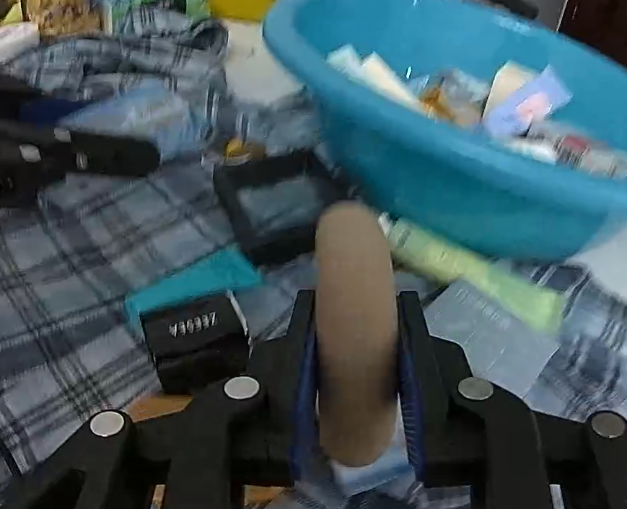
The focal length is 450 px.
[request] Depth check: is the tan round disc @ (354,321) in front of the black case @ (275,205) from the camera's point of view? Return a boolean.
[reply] true
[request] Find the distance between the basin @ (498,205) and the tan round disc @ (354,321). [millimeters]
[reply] 134 millimeters
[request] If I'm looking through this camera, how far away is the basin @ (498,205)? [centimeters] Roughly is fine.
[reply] About 20 centimeters.
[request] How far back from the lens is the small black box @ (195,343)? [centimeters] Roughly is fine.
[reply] Its depth is about 17 centimeters.
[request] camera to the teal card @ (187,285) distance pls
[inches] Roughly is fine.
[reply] It's 8 inches away.
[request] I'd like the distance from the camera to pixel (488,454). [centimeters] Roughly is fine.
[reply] 6 centimeters from the camera.
